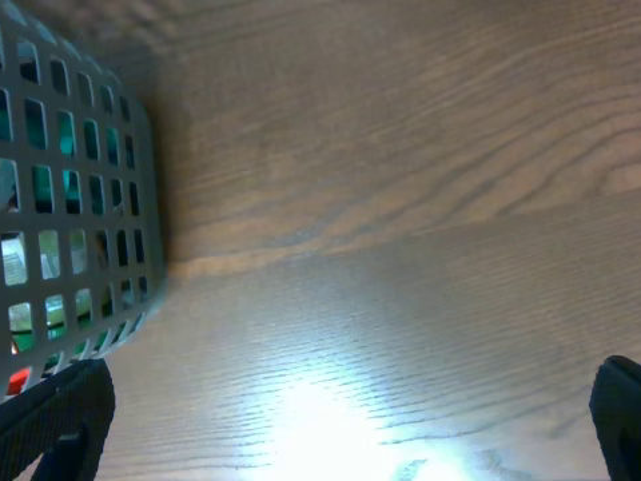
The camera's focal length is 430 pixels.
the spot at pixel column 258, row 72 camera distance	36.5 cm
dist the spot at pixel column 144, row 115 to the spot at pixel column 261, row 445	29.9 cm
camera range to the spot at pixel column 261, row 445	38.0 cm
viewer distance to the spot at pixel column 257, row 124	36.7 cm
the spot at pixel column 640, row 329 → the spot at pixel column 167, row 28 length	45.5 cm
